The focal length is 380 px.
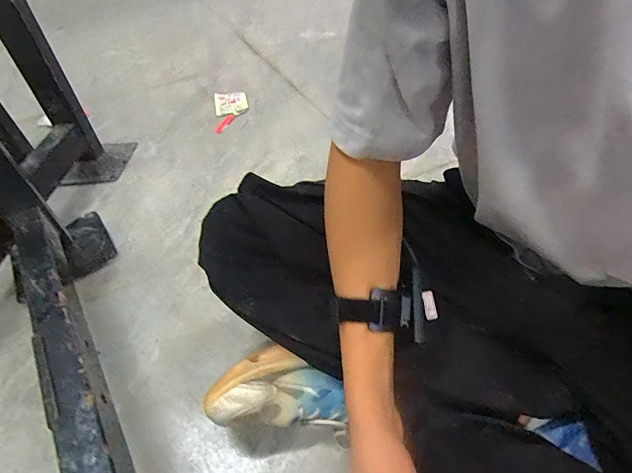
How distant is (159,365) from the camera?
526 mm

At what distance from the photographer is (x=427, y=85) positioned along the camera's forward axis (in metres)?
0.261

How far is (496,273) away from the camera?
0.456m

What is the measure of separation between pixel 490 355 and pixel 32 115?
1.353 metres

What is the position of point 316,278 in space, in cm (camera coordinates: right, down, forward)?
(0.1, 4.5, 40.0)

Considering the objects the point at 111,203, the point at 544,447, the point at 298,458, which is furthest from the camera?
the point at 111,203

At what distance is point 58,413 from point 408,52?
436mm

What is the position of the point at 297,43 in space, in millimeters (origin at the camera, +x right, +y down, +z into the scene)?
(-69, -712, 1392)

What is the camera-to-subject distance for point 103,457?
329 millimetres

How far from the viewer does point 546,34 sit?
0.648 ft

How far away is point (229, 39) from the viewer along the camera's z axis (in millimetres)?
1454

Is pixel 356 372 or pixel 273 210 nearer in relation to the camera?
pixel 356 372

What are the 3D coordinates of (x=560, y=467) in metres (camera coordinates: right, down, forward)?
(0.210, 0.198, 0.324)

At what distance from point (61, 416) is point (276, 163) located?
0.608 meters

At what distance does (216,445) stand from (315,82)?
99.6 centimetres

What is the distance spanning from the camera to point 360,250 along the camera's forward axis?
0.308m

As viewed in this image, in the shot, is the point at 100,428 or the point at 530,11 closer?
the point at 530,11

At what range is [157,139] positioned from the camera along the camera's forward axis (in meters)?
0.955

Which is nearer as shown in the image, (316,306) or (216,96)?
(316,306)

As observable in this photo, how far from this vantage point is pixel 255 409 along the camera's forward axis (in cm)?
39.3

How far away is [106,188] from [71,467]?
63.7cm

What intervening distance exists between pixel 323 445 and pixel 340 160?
325 millimetres

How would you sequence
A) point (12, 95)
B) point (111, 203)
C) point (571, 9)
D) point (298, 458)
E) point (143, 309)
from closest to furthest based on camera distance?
point (571, 9) < point (298, 458) < point (143, 309) < point (111, 203) < point (12, 95)
